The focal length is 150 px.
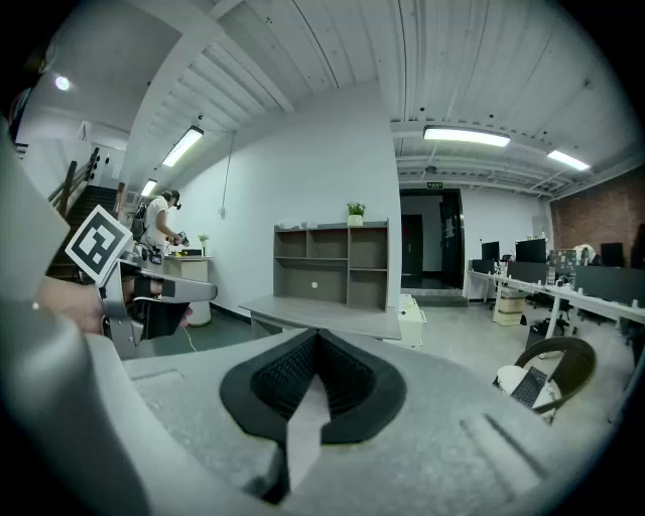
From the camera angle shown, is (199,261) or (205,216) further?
(205,216)

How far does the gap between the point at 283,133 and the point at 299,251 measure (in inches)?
50.05

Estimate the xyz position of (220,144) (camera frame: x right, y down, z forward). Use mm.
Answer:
(-1569, -1750, 1814)

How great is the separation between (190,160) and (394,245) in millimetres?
3701

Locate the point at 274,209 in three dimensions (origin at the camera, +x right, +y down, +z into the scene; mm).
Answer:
(-426, -438, 1350)

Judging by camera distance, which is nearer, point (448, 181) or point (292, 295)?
point (292, 295)

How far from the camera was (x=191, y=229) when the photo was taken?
2.027 meters

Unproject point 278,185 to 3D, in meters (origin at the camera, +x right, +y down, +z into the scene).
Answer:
(-0.394, -0.662, 1.334)

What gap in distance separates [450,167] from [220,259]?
4100 mm

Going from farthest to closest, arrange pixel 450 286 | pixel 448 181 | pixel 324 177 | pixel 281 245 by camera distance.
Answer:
1. pixel 450 286
2. pixel 448 181
3. pixel 281 245
4. pixel 324 177

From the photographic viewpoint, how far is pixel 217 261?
171.9 cm

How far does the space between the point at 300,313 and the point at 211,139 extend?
2.915 m

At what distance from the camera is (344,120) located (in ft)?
3.553

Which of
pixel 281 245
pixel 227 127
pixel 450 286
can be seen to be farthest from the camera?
pixel 450 286

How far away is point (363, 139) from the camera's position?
1.031m

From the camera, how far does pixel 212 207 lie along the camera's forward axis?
178.7cm

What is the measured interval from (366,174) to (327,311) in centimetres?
100.7

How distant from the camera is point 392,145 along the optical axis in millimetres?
955

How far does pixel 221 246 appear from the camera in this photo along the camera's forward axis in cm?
168.5

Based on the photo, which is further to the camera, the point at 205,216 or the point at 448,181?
the point at 448,181

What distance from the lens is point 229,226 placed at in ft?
5.321

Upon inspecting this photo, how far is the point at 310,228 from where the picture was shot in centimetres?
107.4

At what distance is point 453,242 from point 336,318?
12.629ft
